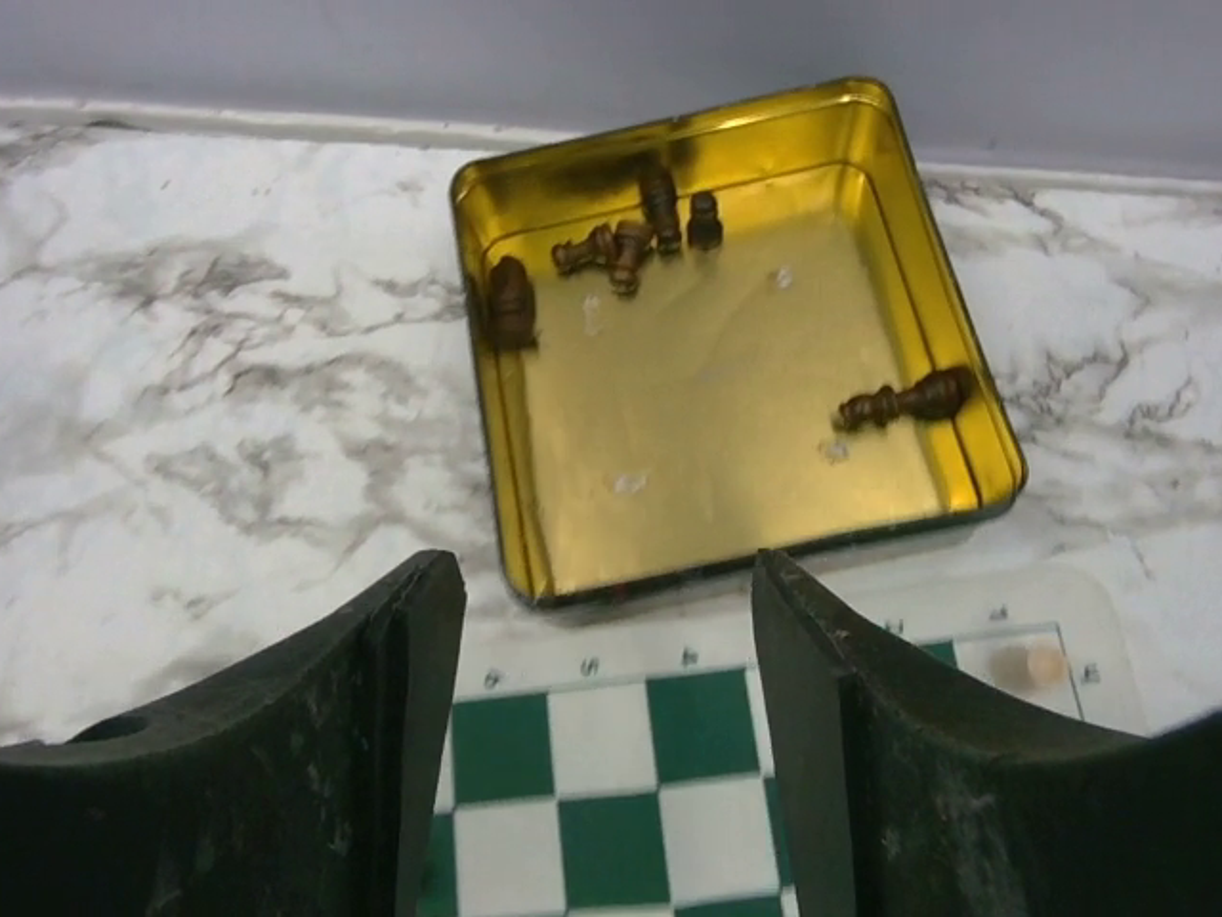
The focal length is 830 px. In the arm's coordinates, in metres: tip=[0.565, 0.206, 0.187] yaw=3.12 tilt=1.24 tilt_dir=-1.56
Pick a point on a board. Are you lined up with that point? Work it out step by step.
Board: pixel (608, 793)
Going straight down, the gripper lands at: (663, 676)
Offset right in the picture ≈ -0.020 m
Offset up in the picture ≈ -0.040 m
Picture right, in the arm's axes = (cos(yaw), sin(yaw)) = (cos(3.12), sin(3.12)) = (-1.000, 0.022)
Picture up, in the arm's axes = (-sin(yaw), cos(yaw)) = (-0.022, -1.000)
Move = offset right × picture right + offset up × picture up = -0.020 × (-1.000, 0.022) + (-0.040) × (-0.022, -1.000) = (0.021, 0.040) m
Goal = tip + move = (0.565, 0.206) + (0.021, 0.040) = (0.586, 0.246) m
Distance to move = √(0.021² + 0.040²) = 0.045 m
Lined up (within 0.02 m)? 0.045 ≥ 0.02, so no
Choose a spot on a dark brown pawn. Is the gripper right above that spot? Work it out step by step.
Dark brown pawn: pixel (659, 195)
Going straight down, the gripper lands at: (663, 676)
Offset right in the picture ≈ 0.003 m
Offset up in the picture ≈ 0.191 m
Picture right, in the arm's axes = (cos(yaw), sin(yaw)) = (cos(3.12), sin(3.12)) = (-1.000, 0.022)
Picture up, in the arm's axes = (-sin(yaw), cos(yaw)) = (-0.022, -1.000)
Move = offset right × picture right + offset up × picture up = 0.003 × (-1.000, 0.022) + 0.191 × (-0.022, -1.000) = (-0.007, -0.191) m
Goal = tip + move = (0.565, 0.206) + (-0.007, -0.191) = (0.558, 0.015) m
Distance to move = √((-0.007)² + (-0.191)²) = 0.191 m
Lined up (within 0.02 m)? 0.191 ≥ 0.02, so no
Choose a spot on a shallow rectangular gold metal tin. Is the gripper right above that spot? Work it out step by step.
Shallow rectangular gold metal tin: pixel (671, 459)
Going straight down, the gripper lands at: (663, 676)
Offset right in the picture ≈ 0.004 m
Offset up in the picture ≈ 0.082 m
Picture right, in the arm's axes = (cos(yaw), sin(yaw)) = (cos(3.12), sin(3.12)) = (-1.000, 0.022)
Picture up, in the arm's axes = (-sin(yaw), cos(yaw)) = (-0.022, -1.000)
Move = offset right × picture right + offset up × picture up = 0.004 × (-1.000, 0.022) + 0.082 × (-0.022, -1.000) = (-0.006, -0.082) m
Goal = tip + move = (0.565, 0.206) + (-0.006, -0.082) = (0.559, 0.124) m
Distance to move = √((-0.006)² + (-0.082)²) = 0.082 m
Lined up (within 0.02 m)? 0.082 ≥ 0.02, so no
